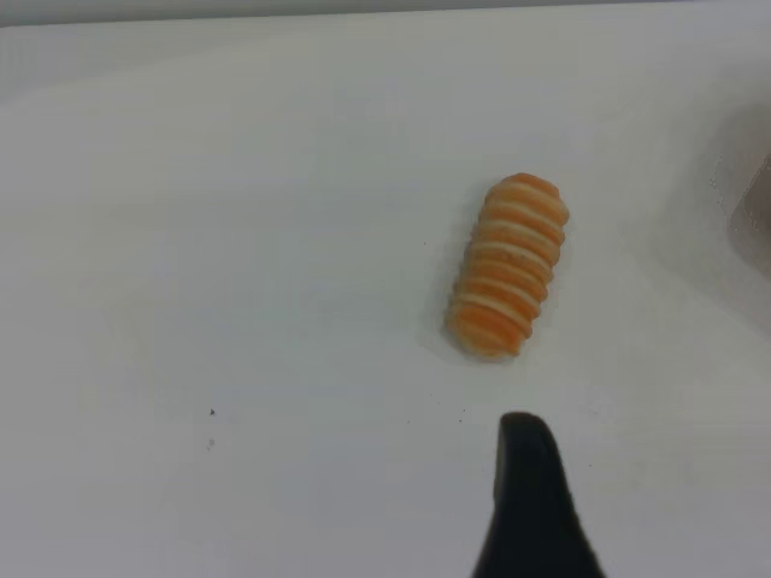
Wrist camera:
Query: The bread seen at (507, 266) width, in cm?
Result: 6.4 cm.
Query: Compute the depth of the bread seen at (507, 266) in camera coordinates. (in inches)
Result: 19.8 in.
